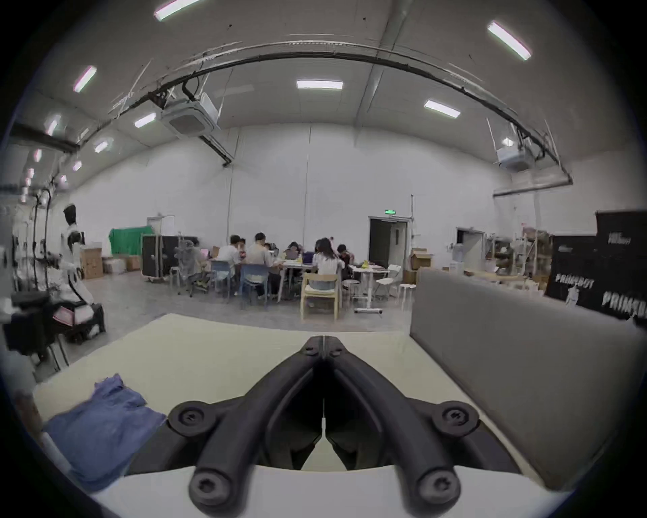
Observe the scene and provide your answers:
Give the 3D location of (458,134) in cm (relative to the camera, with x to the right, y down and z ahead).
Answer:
(507.6, -470.2, 498.9)

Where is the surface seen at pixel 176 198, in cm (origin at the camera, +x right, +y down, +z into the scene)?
(-558.9, -230.3, 566.6)

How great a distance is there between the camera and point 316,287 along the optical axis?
116.96 inches

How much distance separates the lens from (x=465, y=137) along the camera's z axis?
5.051 m

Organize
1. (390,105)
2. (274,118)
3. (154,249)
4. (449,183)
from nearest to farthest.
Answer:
(154,249) → (390,105) → (274,118) → (449,183)

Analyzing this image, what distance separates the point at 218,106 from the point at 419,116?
6.423 metres

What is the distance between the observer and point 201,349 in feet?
2.969

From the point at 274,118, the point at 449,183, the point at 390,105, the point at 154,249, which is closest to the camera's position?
the point at 154,249

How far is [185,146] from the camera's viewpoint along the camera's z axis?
5497 mm

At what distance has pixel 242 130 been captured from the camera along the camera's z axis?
18.466ft

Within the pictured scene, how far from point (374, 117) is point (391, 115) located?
576 millimetres

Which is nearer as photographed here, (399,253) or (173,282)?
(173,282)

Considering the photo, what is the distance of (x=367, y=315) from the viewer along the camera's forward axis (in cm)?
314.2

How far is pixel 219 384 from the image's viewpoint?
0.658 meters

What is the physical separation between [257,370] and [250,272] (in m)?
2.393

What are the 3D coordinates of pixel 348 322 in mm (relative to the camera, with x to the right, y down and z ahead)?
(382, 959, 2804)

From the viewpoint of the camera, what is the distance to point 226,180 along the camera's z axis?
576.1 centimetres

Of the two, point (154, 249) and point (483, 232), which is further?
point (483, 232)

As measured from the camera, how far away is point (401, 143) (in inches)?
233.80

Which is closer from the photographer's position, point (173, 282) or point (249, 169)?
point (173, 282)

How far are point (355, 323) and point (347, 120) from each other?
21.219ft

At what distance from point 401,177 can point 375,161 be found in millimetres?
1073

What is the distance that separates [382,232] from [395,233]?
0.542m
